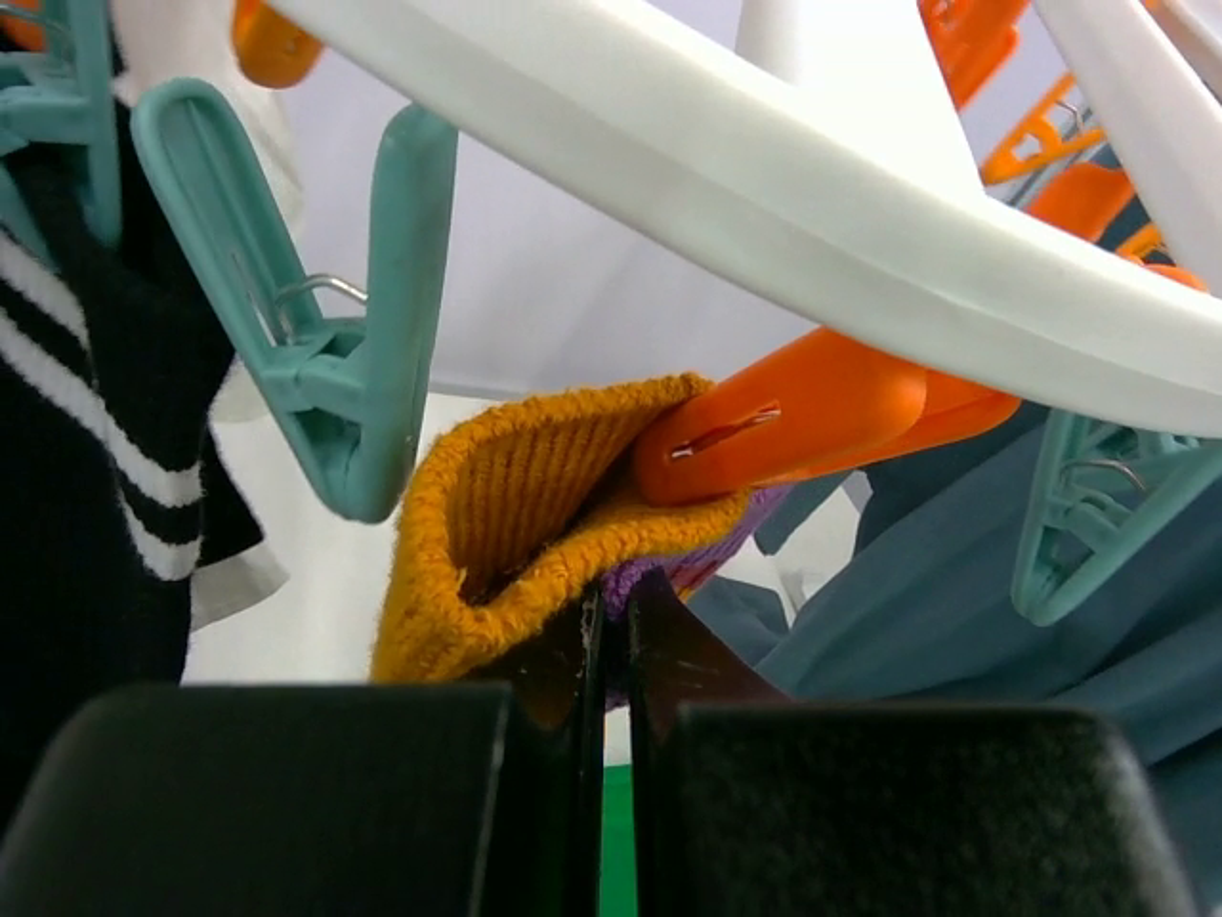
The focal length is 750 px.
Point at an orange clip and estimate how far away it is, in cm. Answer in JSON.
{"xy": [802, 411], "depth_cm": 9.2}
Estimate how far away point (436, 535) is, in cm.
8.6
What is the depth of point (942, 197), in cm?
6.4
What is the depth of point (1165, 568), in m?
0.407
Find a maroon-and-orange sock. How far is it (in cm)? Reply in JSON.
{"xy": [506, 535], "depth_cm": 10.5}
